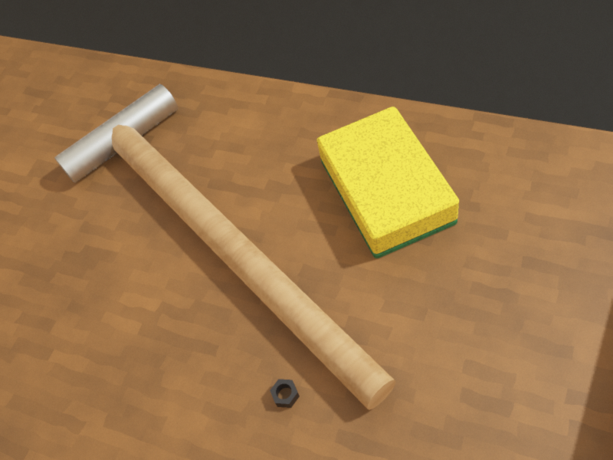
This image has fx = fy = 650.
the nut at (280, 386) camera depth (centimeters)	42.9
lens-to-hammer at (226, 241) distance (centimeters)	47.2
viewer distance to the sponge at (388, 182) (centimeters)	47.2
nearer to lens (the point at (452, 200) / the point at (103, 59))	point at (452, 200)
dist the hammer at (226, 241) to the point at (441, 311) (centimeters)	16.0
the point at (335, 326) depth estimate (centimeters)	42.8
